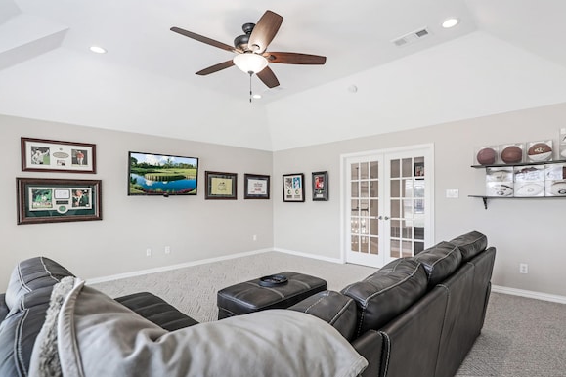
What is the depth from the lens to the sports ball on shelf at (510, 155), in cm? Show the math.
Edge pixels: (500, 154), (522, 154)
Real size across the view ≈ 27.4 cm
Apparent size = 522 - 500 = 22 px
Focal length ≈ 290 px
Distance = focal length * real size / apparent size = 290 * 27.4 / 22 = 361.2 cm
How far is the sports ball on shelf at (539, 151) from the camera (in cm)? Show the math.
Edge pixels: (526, 151), (553, 151)
Real size across the view ≈ 31.1 cm
Apparent size = 553 - 526 = 27 px
Distance = focal length * real size / apparent size = 290 * 31.1 / 27 = 334.0 cm
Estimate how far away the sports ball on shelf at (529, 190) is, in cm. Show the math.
Edge pixels: (514, 190), (544, 190)
Real size across the view ≈ 36.7 cm
Apparent size = 544 - 514 = 30 px
Distance = focal length * real size / apparent size = 290 * 36.7 / 30 = 354.8 cm
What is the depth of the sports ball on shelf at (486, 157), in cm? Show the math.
Edge pixels: (476, 156), (497, 156)
Real size across the view ≈ 27.8 cm
Apparent size = 497 - 476 = 21 px
Distance = focal length * real size / apparent size = 290 * 27.8 / 21 = 383.9 cm
